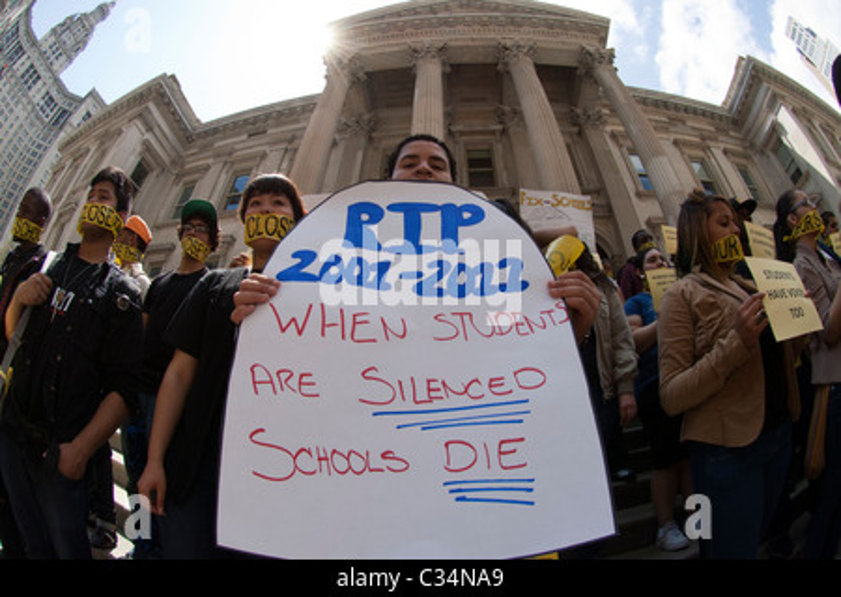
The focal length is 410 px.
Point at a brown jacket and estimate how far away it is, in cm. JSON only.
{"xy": [712, 364], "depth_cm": 121.7}
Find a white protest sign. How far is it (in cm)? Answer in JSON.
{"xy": [410, 392], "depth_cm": 85.1}
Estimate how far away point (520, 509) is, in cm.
77.0
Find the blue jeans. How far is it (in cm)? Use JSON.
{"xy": [741, 491], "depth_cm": 121.7}
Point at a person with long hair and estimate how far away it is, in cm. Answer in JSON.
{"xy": [726, 378], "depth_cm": 124.7}
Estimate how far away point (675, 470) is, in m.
1.809
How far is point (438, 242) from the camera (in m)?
1.007
